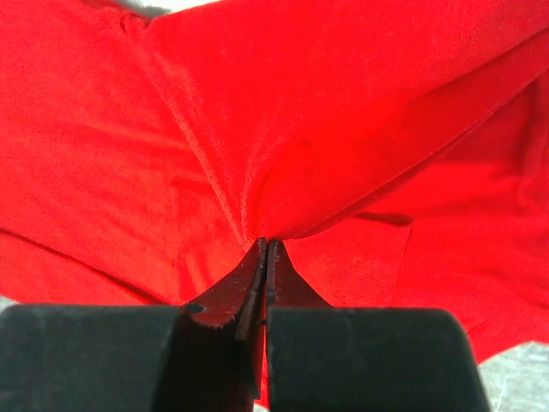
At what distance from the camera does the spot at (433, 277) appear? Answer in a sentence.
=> The camera sees the spot at (433, 277) at a depth of 21.1 cm.
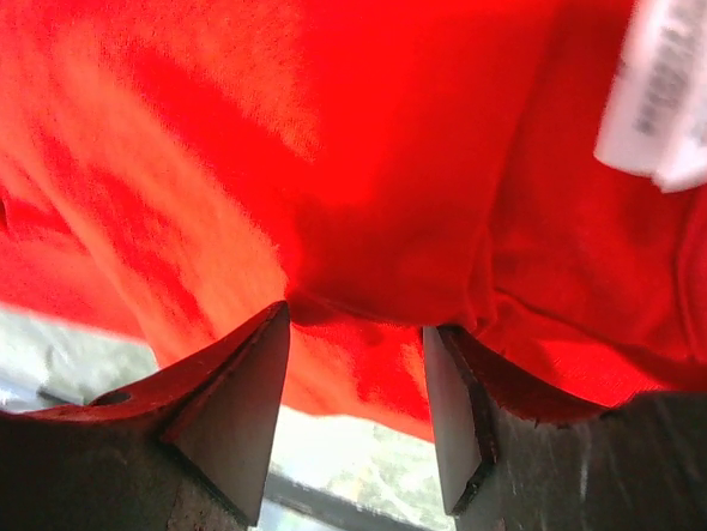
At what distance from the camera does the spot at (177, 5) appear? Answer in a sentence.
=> The camera sees the spot at (177, 5) at a depth of 11.3 cm.
